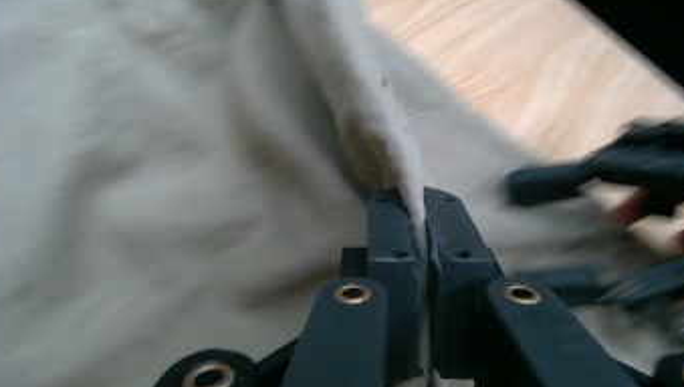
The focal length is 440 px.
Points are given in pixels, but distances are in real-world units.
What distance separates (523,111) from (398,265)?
246 mm

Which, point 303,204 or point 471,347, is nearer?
point 471,347

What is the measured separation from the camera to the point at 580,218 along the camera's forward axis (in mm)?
237

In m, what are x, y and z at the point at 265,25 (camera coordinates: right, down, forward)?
(-0.040, -0.090, 0.237)

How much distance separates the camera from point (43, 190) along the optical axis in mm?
168

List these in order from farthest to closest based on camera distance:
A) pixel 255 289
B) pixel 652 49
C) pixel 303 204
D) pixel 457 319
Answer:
pixel 652 49, pixel 303 204, pixel 255 289, pixel 457 319

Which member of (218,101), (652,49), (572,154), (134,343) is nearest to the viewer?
(134,343)

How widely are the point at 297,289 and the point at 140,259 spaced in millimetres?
60

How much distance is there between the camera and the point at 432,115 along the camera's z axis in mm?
253

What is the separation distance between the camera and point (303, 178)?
198 mm

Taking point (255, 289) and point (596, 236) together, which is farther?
point (596, 236)

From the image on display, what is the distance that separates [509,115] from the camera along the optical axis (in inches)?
11.10

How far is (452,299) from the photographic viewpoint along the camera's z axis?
0.08m

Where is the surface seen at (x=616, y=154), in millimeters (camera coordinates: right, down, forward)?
(131, -19, 201)

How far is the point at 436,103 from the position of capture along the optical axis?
0.26 meters

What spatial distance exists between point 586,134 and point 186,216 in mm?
268

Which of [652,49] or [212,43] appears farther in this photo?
[652,49]

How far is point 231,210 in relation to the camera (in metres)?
0.18

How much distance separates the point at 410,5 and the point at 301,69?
0.14m

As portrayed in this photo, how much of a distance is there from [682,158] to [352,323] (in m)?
0.19

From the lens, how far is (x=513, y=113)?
0.934 ft

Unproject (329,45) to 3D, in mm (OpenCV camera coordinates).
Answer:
(-5, -61, 182)

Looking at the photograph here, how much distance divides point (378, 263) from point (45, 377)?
0.348ft
